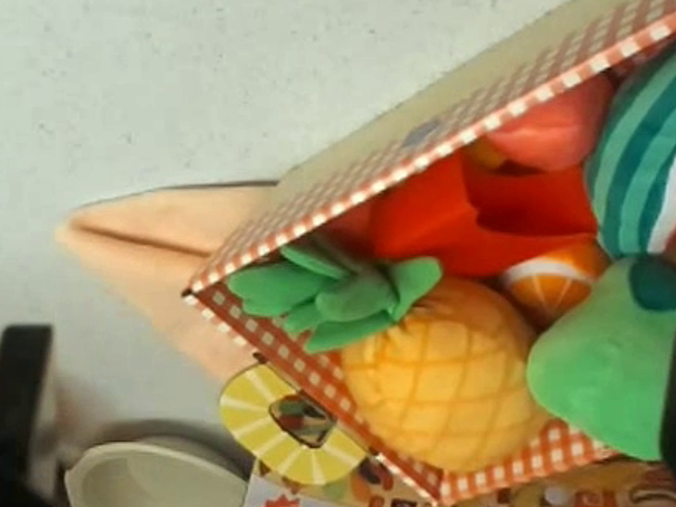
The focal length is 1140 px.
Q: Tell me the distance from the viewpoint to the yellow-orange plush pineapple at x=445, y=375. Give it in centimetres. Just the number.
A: 51.7
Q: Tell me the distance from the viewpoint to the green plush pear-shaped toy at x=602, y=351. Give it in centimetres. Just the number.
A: 49.2
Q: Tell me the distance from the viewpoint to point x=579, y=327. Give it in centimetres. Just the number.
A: 50.5
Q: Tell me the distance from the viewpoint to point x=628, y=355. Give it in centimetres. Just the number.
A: 48.9
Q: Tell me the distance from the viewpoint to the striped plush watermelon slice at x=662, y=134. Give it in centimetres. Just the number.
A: 46.8
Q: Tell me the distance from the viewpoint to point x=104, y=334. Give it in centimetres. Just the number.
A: 71.8
